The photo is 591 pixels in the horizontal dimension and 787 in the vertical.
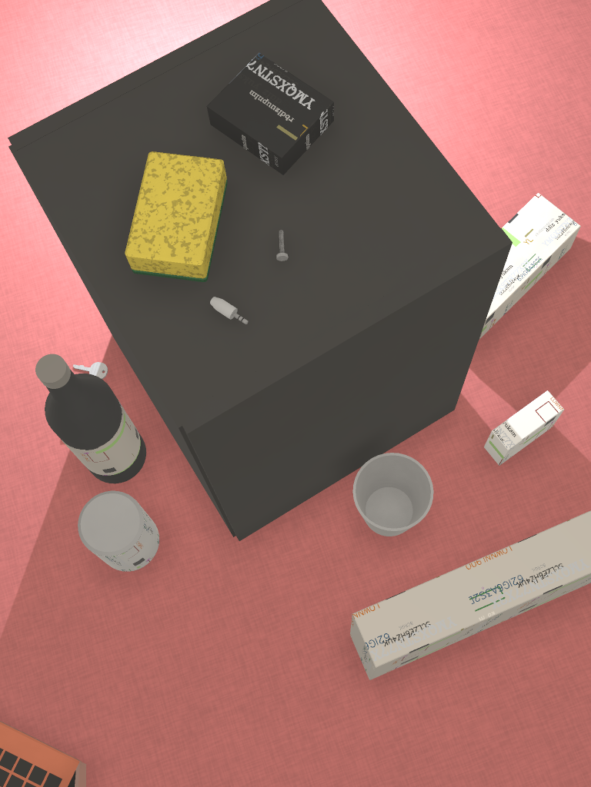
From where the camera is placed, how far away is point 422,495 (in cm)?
115.4

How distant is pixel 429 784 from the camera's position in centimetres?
110.6

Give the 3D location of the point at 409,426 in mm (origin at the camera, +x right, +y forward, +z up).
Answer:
(136, 1193, -40)

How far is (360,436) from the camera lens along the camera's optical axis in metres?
1.102

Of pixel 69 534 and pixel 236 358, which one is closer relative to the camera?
pixel 236 358

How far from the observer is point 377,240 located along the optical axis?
2.756ft

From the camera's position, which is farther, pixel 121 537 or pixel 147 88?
pixel 121 537

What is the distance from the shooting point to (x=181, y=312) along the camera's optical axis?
82.5cm

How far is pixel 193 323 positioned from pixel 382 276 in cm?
16.1

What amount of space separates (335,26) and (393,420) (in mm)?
429

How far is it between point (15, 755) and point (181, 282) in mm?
617

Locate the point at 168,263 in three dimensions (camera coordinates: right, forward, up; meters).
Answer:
(-0.103, 0.808, 0.105)

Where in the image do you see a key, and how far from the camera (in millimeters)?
(95, 369), 1284 millimeters

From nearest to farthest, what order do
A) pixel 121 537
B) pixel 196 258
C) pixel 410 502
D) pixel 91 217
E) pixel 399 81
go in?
pixel 196 258 < pixel 91 217 < pixel 121 537 < pixel 410 502 < pixel 399 81

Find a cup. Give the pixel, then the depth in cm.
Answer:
(392, 493), 121.3 cm

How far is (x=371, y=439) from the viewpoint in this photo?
1.139m

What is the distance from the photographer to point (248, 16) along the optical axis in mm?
922

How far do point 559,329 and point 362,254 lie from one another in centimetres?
52.7

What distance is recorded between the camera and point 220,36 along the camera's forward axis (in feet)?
3.003
